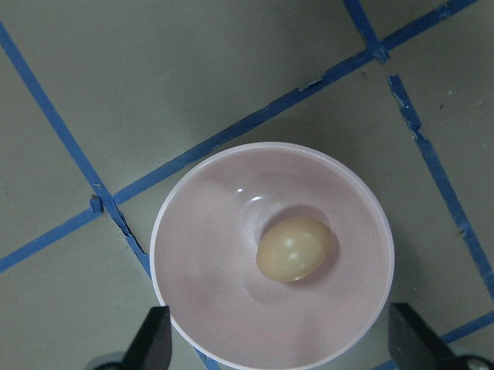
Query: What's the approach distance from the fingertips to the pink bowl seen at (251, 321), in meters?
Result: 0.095 meters.
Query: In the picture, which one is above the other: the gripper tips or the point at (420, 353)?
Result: The gripper tips.
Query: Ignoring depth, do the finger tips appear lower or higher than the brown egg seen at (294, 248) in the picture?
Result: Lower.
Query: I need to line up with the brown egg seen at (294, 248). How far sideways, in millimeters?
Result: 19 millimeters to the right.
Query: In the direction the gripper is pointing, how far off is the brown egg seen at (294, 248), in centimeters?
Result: 9.1 centimeters.
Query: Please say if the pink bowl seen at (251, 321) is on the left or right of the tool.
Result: Left.
